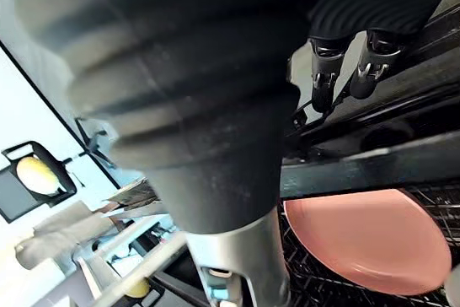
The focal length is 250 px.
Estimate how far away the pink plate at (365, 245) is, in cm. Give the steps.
Physical size ≈ 18.0 cm
Opposite edges: (309, 252), (443, 237)
Size in pixels = √((443 - 309)² + (252 - 237)²) = 135 px
Distance = focal length × physical size / size in pixels = 250 × 18.0 / 135 = 33.3 cm
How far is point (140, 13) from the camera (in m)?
0.042
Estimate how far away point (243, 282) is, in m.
0.068
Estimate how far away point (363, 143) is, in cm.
8.1
